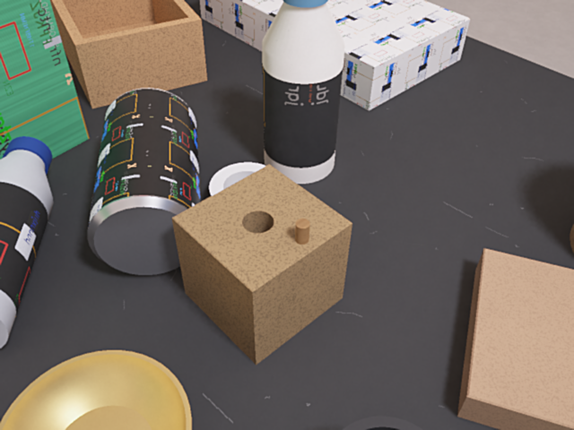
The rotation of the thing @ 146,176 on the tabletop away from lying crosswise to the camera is 82 deg.
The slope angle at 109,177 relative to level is 32 deg.
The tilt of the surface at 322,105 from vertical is 0 deg.
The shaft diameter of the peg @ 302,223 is 0.7 cm.
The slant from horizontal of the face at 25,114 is 90 deg.
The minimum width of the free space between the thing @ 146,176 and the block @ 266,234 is 0.6 cm.
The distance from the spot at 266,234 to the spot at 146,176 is 8.3 cm.
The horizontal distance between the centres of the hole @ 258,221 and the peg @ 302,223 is 2.6 cm.
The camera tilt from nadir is 46 deg.
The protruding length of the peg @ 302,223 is 1.2 cm.
